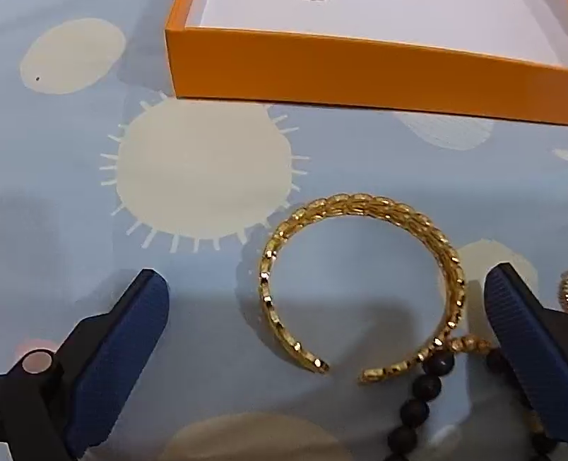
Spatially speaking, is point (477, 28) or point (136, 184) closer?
point (136, 184)

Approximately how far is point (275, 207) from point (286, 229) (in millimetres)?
10

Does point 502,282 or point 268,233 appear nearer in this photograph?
point 502,282

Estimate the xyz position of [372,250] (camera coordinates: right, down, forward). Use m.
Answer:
(0.027, 0.007, 0.130)

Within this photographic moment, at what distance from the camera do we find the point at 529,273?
0.420ft

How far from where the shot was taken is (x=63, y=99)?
15.2 centimetres

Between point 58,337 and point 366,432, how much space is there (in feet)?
0.295

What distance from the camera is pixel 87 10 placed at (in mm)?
177

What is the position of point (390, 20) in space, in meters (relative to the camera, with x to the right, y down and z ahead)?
(0.049, -0.097, 0.182)

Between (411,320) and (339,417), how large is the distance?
35 millimetres

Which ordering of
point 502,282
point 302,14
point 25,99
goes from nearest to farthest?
1. point 502,282
2. point 25,99
3. point 302,14

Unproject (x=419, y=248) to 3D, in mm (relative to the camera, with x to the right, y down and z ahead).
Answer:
(42, 6, 131)

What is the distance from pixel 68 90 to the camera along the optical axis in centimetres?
15.4

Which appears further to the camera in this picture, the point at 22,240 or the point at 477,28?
the point at 477,28

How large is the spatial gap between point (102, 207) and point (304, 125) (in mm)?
75

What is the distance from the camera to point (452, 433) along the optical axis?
107 mm

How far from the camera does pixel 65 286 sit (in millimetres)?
121

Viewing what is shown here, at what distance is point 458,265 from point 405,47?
7.2 centimetres

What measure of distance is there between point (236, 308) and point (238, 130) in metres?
0.063

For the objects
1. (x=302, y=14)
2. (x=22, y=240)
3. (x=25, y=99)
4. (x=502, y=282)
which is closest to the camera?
(x=502, y=282)

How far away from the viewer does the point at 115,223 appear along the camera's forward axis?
0.131 m

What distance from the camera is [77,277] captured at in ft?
0.403

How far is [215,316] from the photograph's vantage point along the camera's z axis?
121 millimetres
